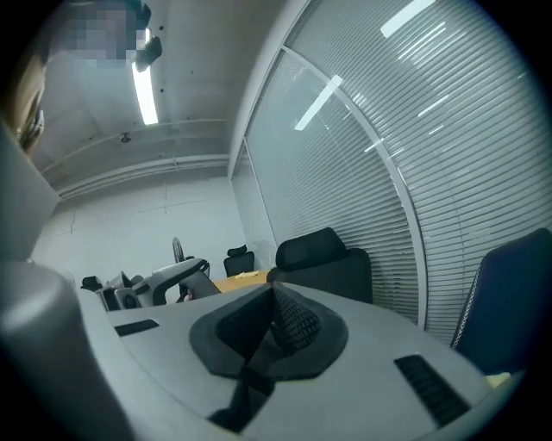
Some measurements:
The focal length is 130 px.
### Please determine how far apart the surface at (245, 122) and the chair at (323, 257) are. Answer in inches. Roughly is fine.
approx. 68 inches

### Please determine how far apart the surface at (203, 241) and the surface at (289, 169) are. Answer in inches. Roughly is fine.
approx. 77 inches

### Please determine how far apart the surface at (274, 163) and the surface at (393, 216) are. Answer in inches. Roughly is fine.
approx. 37 inches

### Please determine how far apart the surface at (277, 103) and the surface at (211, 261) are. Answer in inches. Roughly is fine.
approx. 93 inches

